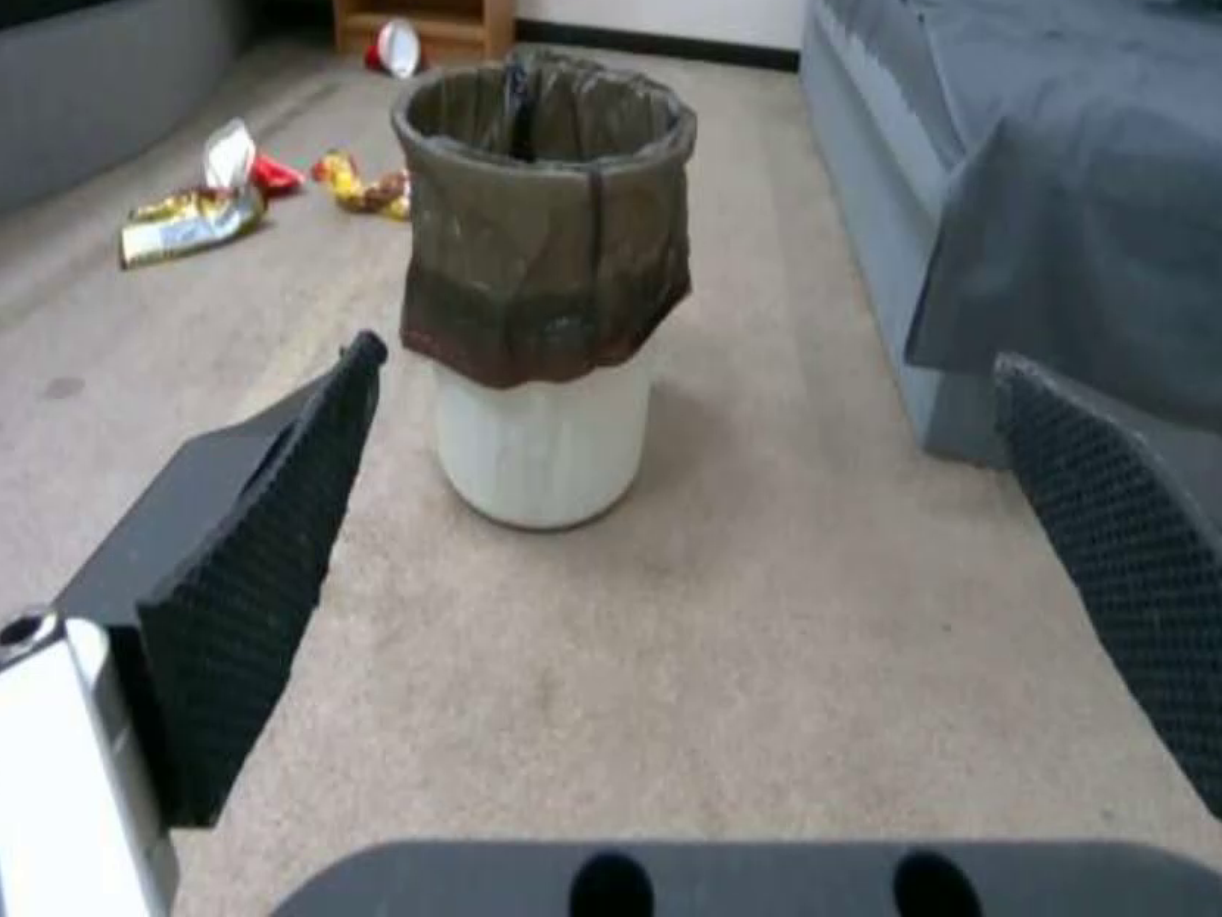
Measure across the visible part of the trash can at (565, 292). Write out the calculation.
True size ~ 22.9 cm
Opposite edges: (405, 292), (688, 292)
Size in the image = 688 - 405 = 283 px
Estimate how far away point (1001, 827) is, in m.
0.462
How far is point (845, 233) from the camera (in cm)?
116.3
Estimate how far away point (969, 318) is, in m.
0.620
